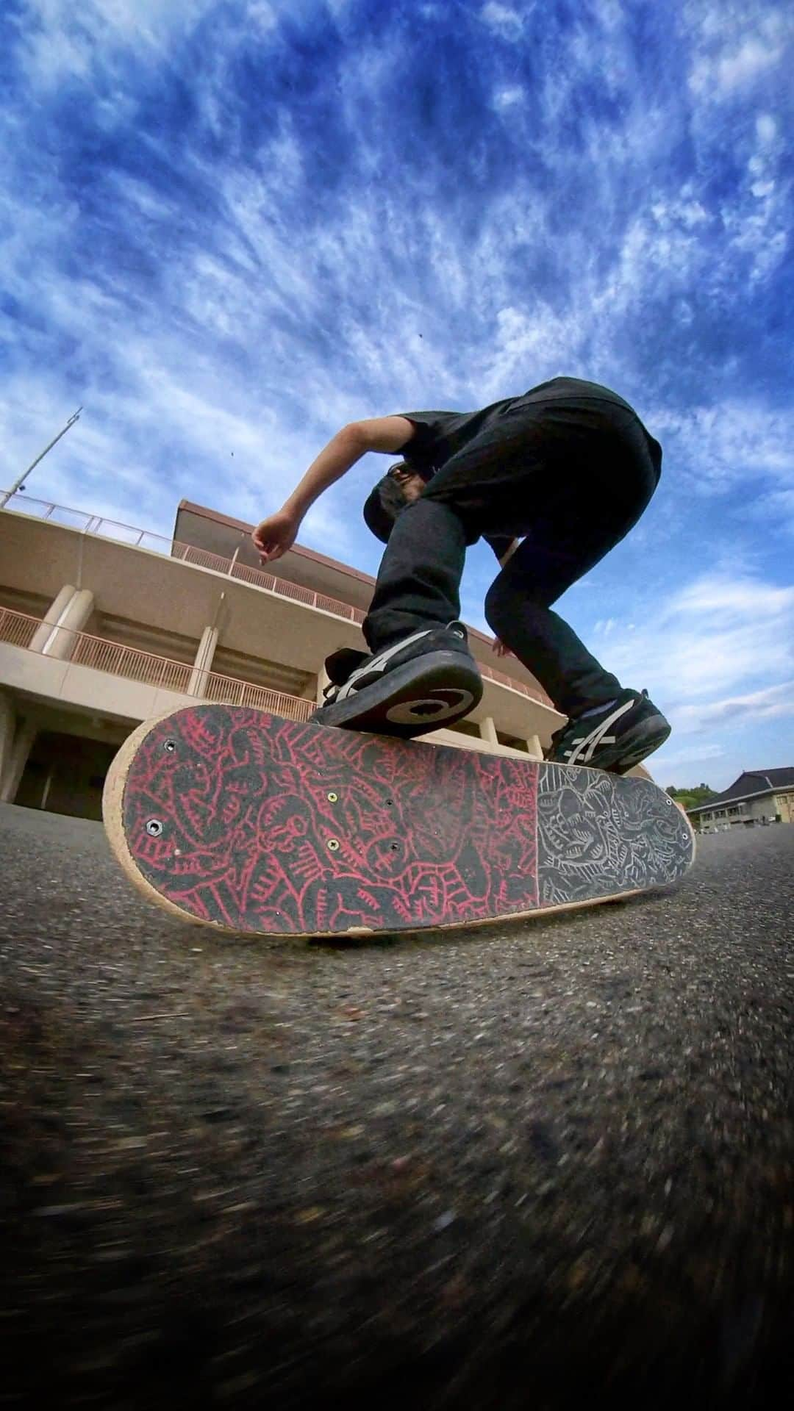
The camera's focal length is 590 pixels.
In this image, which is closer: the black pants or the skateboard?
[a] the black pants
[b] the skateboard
[b]
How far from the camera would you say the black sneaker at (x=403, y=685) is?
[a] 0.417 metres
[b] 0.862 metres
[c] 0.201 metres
[b]
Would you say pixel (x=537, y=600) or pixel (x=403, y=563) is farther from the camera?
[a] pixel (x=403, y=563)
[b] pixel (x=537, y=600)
[b]
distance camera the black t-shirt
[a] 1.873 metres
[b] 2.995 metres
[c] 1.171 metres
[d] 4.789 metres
[c]
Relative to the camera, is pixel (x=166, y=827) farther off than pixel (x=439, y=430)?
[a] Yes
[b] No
[b]
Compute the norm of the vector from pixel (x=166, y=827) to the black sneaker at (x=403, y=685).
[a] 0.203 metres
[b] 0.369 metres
[b]
